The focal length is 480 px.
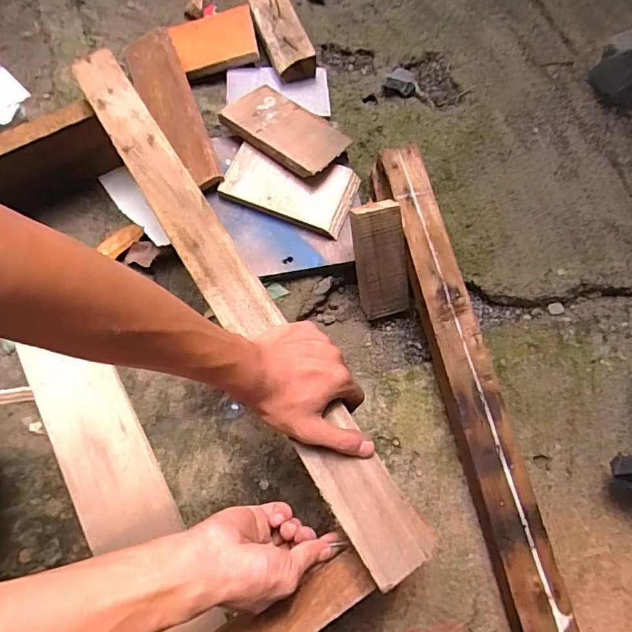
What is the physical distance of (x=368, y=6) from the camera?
93.7 cm

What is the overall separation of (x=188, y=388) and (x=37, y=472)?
20.6 centimetres

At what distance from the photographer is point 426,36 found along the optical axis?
90.1cm

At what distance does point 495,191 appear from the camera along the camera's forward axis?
769 millimetres

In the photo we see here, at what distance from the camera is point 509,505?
0.538m

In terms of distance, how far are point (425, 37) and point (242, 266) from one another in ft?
2.204

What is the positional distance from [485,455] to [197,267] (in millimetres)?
384

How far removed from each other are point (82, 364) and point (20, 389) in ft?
0.303

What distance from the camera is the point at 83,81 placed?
626mm

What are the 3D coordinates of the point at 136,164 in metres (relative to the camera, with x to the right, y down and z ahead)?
(-0.210, -0.178, 0.568)

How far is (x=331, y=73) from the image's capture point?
0.873 metres

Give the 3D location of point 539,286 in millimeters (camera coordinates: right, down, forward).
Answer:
(330, -44, 710)

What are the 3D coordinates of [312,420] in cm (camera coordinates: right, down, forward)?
(-0.3, 9.1, 41.9)

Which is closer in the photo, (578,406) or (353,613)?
(353,613)

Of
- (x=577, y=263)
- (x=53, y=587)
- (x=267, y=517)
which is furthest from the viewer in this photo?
(x=577, y=263)

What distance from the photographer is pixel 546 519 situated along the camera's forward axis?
0.576 meters

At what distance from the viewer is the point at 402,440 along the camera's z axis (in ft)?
2.019

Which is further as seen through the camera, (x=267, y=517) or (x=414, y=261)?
(x=414, y=261)

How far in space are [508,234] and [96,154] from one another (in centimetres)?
63.1

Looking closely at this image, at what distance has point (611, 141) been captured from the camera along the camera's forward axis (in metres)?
0.813

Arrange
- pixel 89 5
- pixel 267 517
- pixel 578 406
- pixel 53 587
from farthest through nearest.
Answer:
pixel 89 5 → pixel 578 406 → pixel 267 517 → pixel 53 587

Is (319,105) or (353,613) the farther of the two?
(319,105)

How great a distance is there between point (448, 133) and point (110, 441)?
69.4 cm
